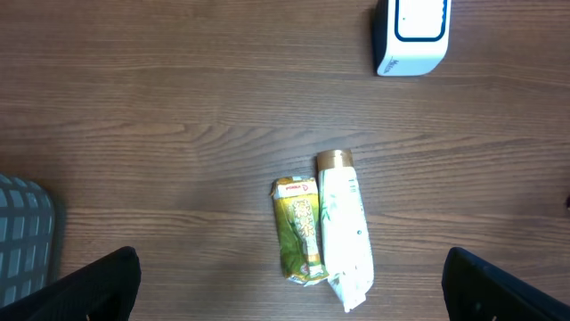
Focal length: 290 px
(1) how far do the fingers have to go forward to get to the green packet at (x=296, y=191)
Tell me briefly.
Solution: It's 24.8 centimeters.
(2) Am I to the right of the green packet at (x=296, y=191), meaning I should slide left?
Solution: no
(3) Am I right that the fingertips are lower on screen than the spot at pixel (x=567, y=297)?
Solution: No.
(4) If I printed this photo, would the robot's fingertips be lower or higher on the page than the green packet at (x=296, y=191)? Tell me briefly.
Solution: The robot's fingertips are lower in the photo.
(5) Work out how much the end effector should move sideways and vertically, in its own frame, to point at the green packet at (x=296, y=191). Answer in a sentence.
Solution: Move the gripper 1.2 centimeters to the right and 12.7 centimeters down.
